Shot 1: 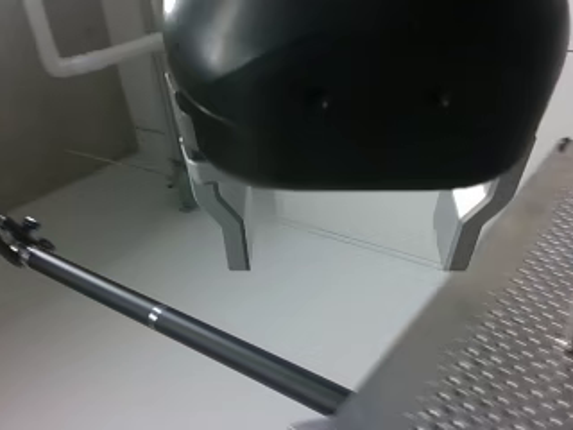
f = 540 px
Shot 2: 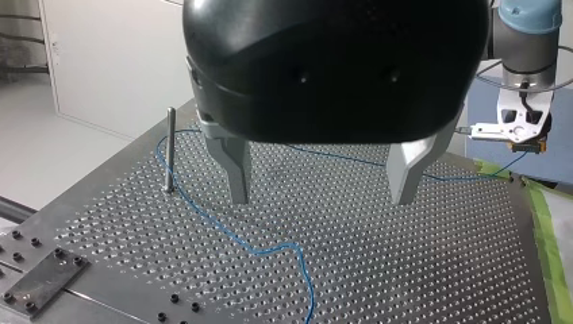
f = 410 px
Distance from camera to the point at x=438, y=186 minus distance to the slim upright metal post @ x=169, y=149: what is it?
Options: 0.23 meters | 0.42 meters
0.23 meters
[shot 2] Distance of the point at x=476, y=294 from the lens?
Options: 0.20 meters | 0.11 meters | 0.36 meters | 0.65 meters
0.65 meters
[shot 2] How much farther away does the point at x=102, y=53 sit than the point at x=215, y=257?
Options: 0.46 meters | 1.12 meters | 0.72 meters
1.12 meters
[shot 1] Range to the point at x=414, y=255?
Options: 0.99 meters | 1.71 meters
1.71 meters
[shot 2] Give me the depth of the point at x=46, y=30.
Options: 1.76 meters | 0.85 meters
1.76 meters
